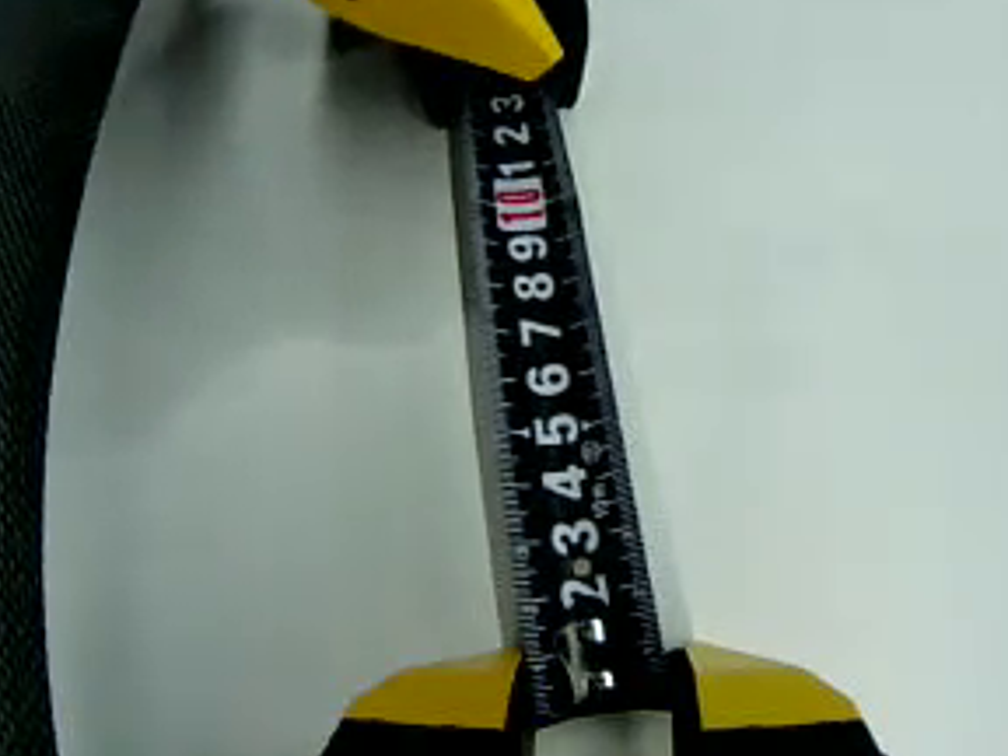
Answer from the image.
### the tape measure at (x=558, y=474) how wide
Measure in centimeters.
It measures about 2.6 centimeters.

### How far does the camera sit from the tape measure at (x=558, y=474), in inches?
About 5.0 inches.

